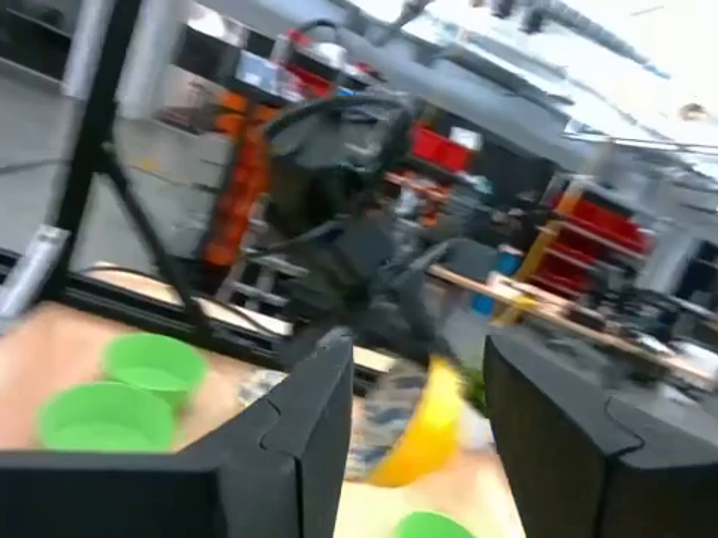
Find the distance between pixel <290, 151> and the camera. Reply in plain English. In camera coordinates, pixel <290, 151> has a depth of 0.34 meters.
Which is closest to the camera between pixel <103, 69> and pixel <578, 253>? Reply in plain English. Comparing how far pixel <103, 69> and pixel <578, 253> are from the camera, the nearer is pixel <103, 69>.
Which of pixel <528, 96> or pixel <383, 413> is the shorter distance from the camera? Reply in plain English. Depth-wise, of pixel <528, 96> and pixel <383, 413>, the nearer is pixel <383, 413>.
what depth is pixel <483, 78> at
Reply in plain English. The z-distance from the camera to pixel <483, 78> is 4.89 meters.
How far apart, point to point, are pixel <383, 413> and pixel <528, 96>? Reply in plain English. The straight-line distance between pixel <383, 413> and pixel <528, 96> is 5.14 meters.
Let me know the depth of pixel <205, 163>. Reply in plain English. Pixel <205, 163> appears at a camera distance of 2.69 meters.
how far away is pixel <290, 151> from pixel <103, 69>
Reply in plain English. The distance separating pixel <103, 69> and pixel <290, 151> is roughly 0.41 meters.
